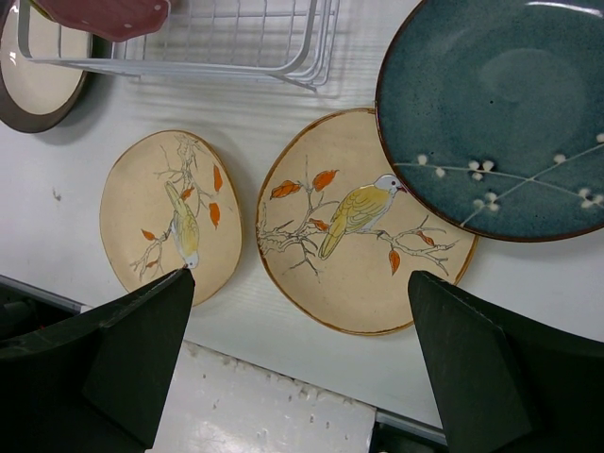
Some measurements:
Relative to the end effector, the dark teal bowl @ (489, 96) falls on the right.
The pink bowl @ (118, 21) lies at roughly 14.3 inches from the camera.
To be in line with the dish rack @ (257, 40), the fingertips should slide 1.8 inches left.
